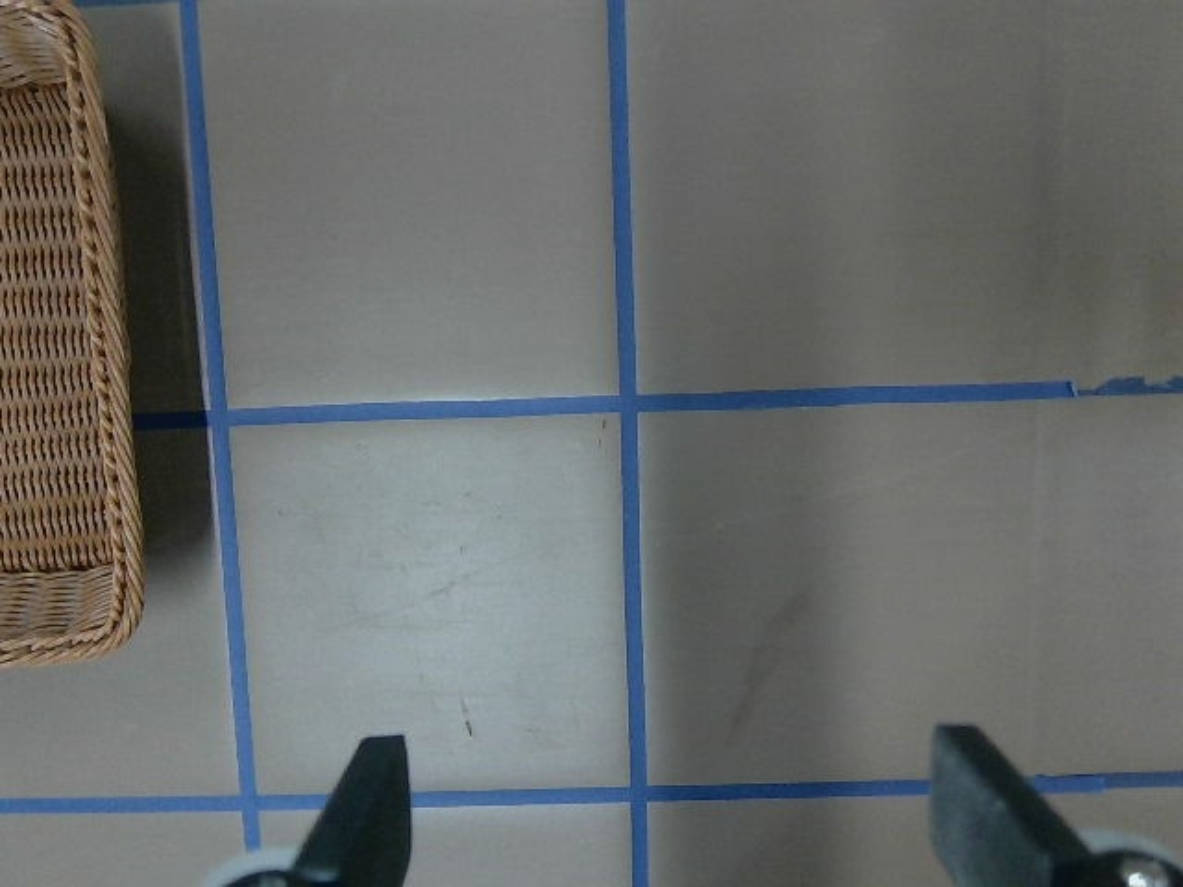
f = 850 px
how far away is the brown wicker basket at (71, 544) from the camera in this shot ~19.6in.
